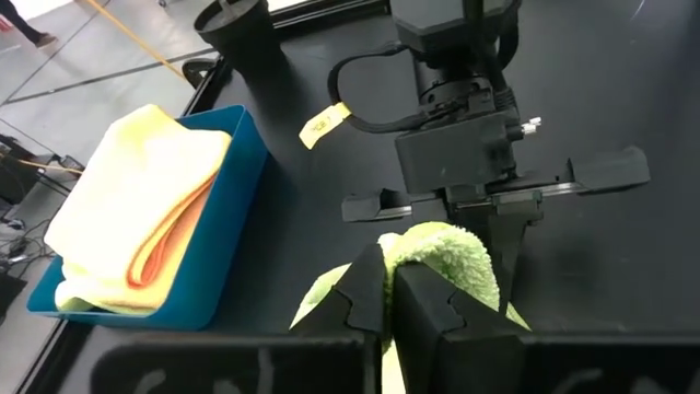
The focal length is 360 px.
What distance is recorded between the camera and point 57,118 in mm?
2781

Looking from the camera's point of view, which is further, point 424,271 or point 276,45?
point 276,45

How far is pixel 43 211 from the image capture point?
201.6cm

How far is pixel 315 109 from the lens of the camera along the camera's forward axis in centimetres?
47.7

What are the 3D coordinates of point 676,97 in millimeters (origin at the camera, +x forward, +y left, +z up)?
(301, -278, 88)

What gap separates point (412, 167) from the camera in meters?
0.186

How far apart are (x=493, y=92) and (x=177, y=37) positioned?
11.312 ft

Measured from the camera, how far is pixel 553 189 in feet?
0.669

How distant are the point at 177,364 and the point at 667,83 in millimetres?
424

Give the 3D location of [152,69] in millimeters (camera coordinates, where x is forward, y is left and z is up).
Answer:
(2709, 1546, 1012)

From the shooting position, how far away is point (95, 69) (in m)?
2.978

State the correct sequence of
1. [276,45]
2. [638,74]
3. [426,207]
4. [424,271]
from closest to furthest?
[424,271], [426,207], [638,74], [276,45]

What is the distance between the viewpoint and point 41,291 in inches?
13.48

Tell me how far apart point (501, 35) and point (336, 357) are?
21.6cm

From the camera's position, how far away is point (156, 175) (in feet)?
1.170

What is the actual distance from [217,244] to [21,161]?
8.779ft

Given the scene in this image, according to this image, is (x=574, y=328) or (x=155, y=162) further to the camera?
(x=155, y=162)

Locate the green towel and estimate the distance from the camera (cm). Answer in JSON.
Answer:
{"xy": [431, 251], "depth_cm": 9.8}
